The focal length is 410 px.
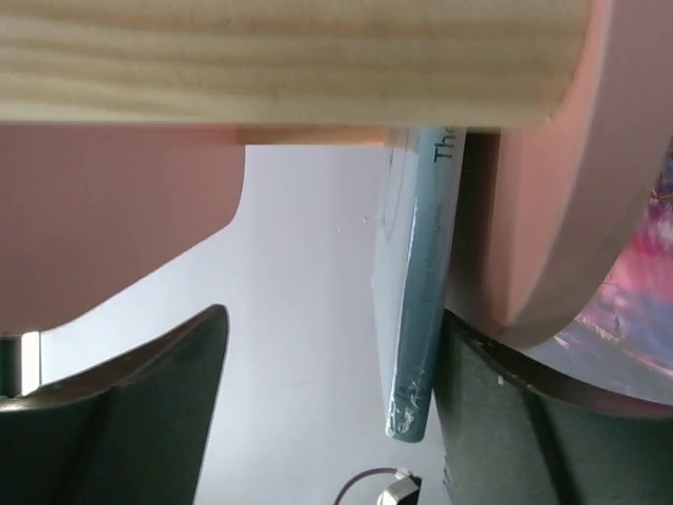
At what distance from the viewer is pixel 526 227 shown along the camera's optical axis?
9.1 cm

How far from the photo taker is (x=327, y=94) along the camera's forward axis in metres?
0.075

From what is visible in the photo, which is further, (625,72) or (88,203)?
(88,203)

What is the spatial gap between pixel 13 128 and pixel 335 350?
814mm

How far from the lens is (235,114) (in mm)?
77

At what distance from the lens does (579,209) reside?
0.076 metres

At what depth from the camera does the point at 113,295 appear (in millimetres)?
198

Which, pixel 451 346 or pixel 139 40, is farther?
pixel 451 346

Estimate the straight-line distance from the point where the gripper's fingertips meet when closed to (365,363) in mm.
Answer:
785

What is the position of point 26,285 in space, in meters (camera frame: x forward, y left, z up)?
(0.145, 0.110, -0.011)

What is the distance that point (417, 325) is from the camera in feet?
0.380

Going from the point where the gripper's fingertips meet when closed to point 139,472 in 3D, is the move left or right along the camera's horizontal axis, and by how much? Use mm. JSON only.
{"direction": "left", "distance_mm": 35}

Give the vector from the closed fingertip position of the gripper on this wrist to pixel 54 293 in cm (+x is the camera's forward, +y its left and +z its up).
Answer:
(0.9, 10.6, 0.6)

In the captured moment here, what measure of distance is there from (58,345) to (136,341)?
7.25 inches

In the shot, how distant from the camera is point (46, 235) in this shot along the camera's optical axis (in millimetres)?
152

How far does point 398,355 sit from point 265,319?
80.8cm

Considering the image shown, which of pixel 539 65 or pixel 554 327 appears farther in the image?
pixel 554 327

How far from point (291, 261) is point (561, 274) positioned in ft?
2.690

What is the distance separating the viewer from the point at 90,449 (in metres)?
0.064

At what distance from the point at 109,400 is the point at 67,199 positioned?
0.125 meters

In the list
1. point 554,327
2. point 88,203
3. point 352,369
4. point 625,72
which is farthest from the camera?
point 352,369

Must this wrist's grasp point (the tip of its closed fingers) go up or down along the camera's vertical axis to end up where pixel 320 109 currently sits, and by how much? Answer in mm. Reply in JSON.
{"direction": "up", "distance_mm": 47}

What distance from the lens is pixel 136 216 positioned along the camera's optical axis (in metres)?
0.218

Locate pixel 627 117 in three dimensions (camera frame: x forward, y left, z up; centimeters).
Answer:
(6.8, -4.8, 2.3)

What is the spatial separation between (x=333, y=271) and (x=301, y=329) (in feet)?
0.478

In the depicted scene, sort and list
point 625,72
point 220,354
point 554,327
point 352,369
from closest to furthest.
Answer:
1. point 625,72
2. point 554,327
3. point 220,354
4. point 352,369

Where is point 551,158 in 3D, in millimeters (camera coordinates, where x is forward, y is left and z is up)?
(80, -42, 19)
